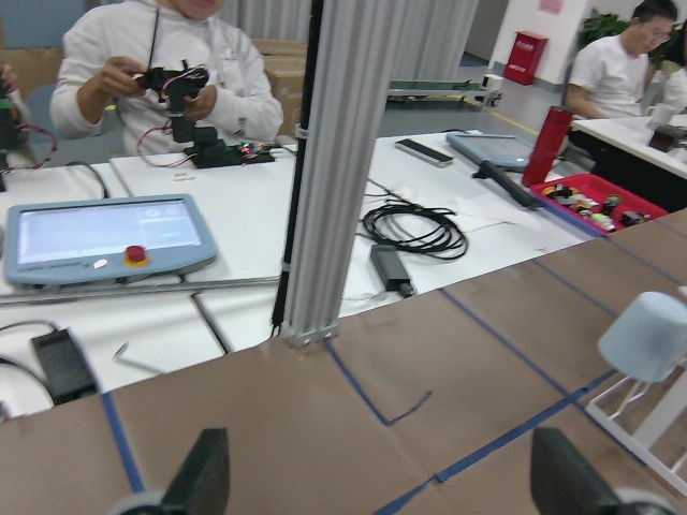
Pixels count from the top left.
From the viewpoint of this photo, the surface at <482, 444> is 55 cm away.
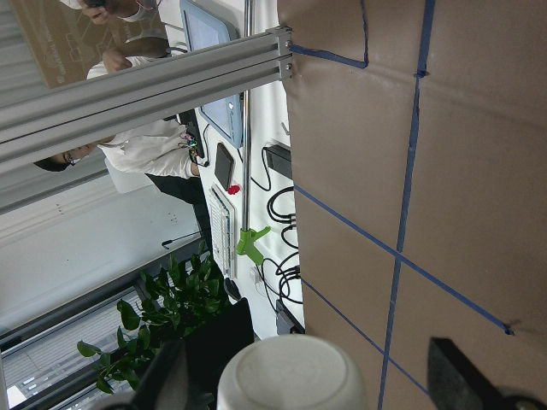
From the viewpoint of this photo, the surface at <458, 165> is 41 cm away.
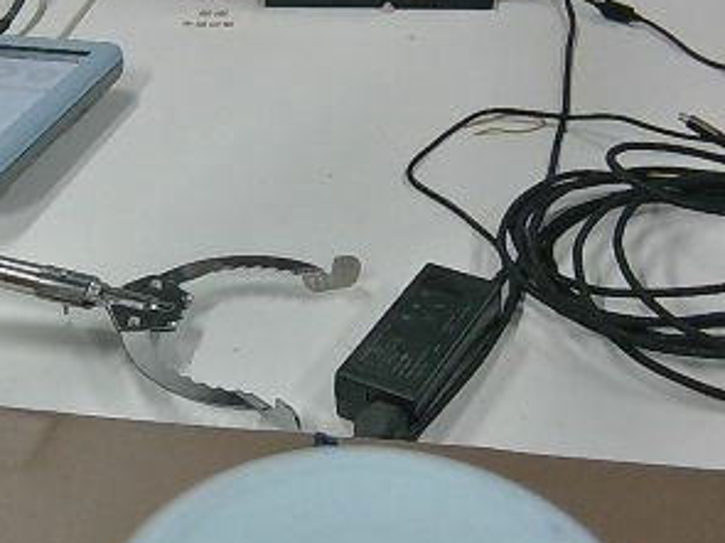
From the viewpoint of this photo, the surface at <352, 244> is 70 cm away.
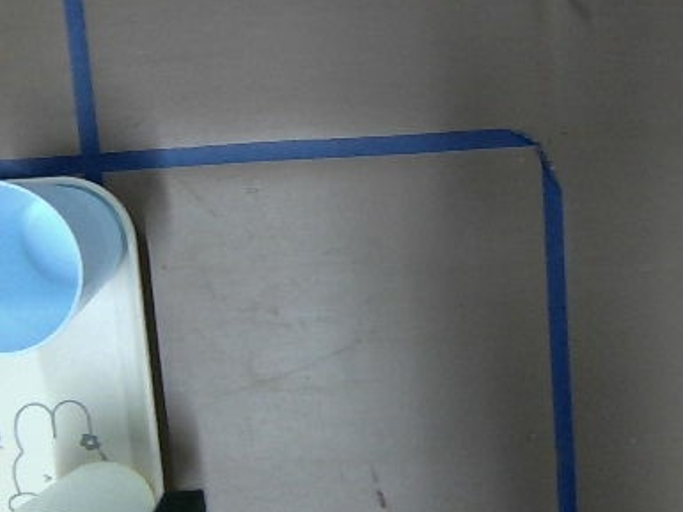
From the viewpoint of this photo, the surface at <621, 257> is 43 cm away.
